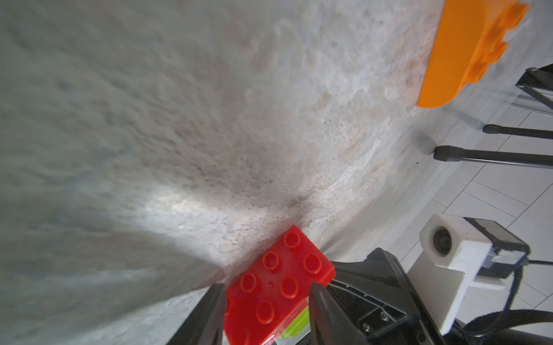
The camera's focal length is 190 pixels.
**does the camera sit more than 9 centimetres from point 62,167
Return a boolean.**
False

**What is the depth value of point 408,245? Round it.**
Roughly 61 centimetres.

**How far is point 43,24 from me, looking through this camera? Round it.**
Roughly 3 centimetres.

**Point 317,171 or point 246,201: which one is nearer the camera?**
Point 246,201.

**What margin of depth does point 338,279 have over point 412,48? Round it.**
Roughly 7 centimetres.

